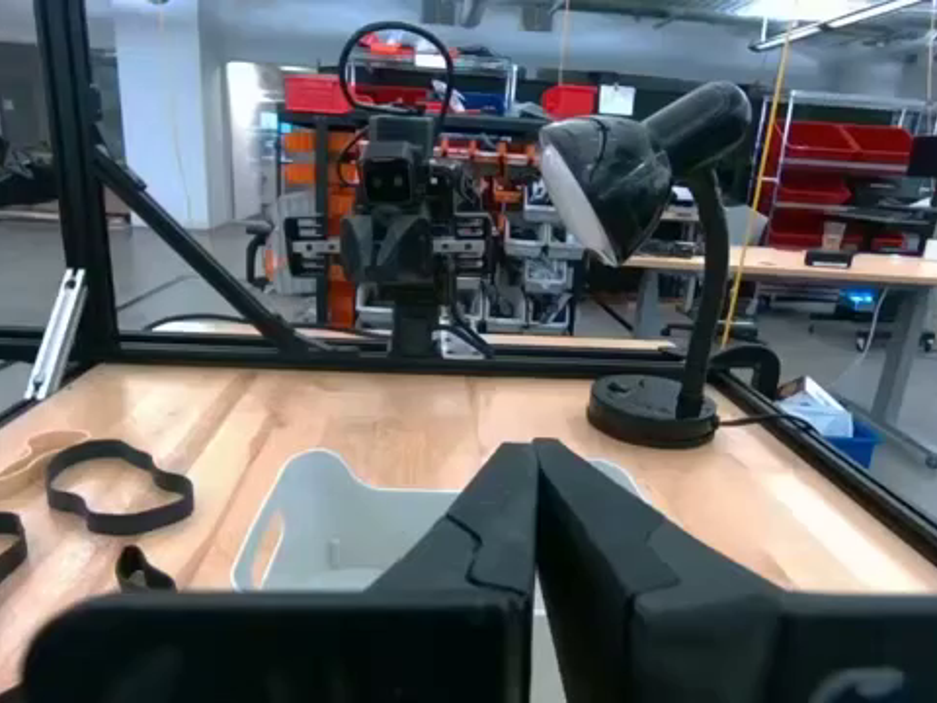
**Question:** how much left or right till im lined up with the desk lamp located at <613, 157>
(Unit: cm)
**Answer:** right: 10.1 cm

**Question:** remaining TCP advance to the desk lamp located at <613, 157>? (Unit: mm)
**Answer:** 415 mm

